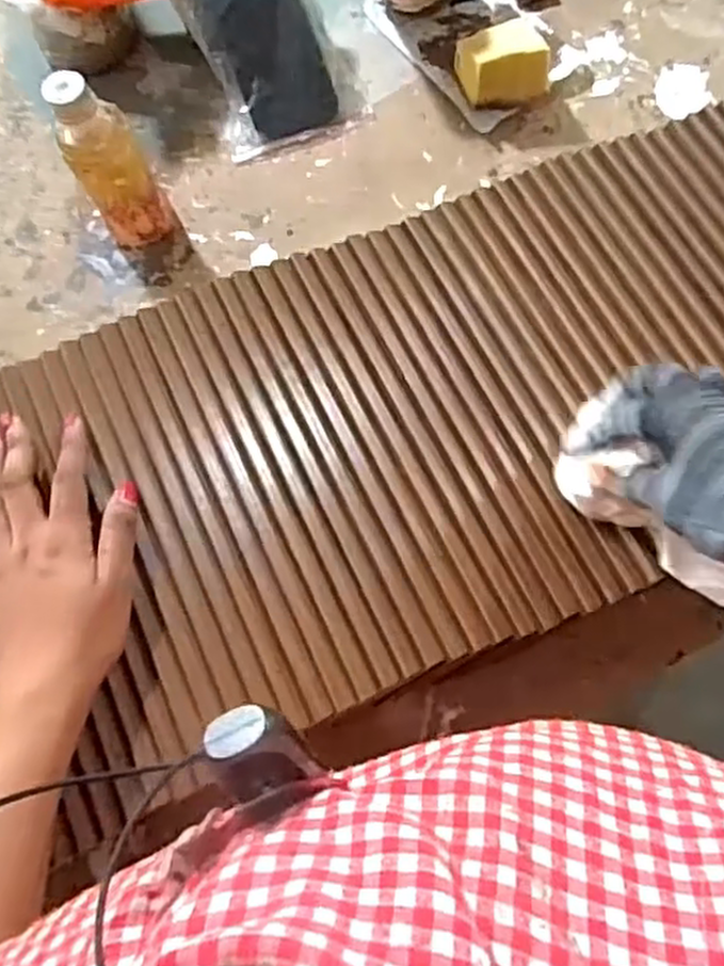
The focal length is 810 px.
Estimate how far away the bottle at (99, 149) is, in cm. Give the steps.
Edges: (59, 71), (152, 245)
True span: about 15.2 cm
Span in the image = sqrt((152 - 59)^2 + (245 - 71)^2) = 197 px
Depth = focal length * true span / span in the image = 810 * 15.2 / 197 = 62.5 cm
